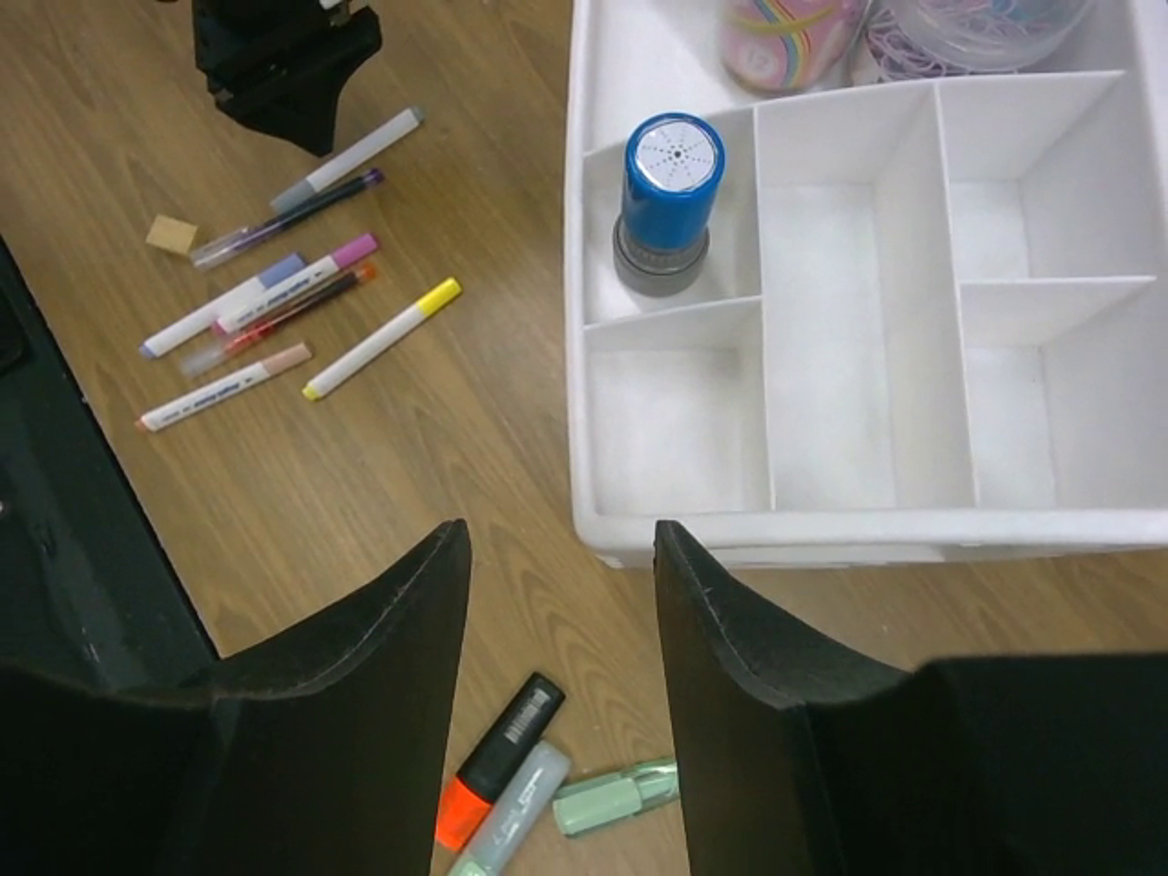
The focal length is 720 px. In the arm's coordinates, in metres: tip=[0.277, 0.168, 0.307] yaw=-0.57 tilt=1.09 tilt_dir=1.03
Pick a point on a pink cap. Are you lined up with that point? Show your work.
Pink cap: at (358, 247)
Where the gripper would land if lowered straight down: (604, 578)
Offset right in the image: about -0.161 m
Offset up in the image: about 0.219 m
Image right, in the arm's axes = (cos(yaw), sin(yaw)) = (cos(-0.57), sin(-0.57)) = (0.842, -0.540)
Image up, in the arm's axes = (-sin(yaw), cos(yaw)) = (0.540, 0.842)
Move = offset right * image right + offset up * image up = -0.161 * (0.842, -0.540) + 0.219 * (0.540, 0.842) = (-0.017, 0.271) m
Target = tip + move = (0.277, 0.168) + (-0.017, 0.271) = (0.260, 0.439) m
Length of the move = sqrt((-0.017)^2 + 0.271^2) = 0.272 m
Lined up (within 0.02 m)? 0.272 >= 0.02, so no
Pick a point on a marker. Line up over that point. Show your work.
Marker: at (448, 291)
Where the gripper would land if lowered straight down: (604, 578)
Offset right in the image: about -0.099 m
Offset up in the image: about 0.186 m
Image right, in the arm's axes = (cos(yaw), sin(yaw)) = (cos(-0.57), sin(-0.57)) = (0.842, -0.540)
Image up, in the arm's axes = (-sin(yaw), cos(yaw)) = (0.540, 0.842)
Move = offset right * image right + offset up * image up = -0.099 * (0.842, -0.540) + 0.186 * (0.540, 0.842) = (0.017, 0.210) m
Target = tip + move = (0.277, 0.168) + (0.017, 0.210) = (0.294, 0.378) m
Length of the move = sqrt(0.017^2 + 0.210^2) = 0.211 m
Already lined up (within 0.02 m)? 0.211 >= 0.02, so no
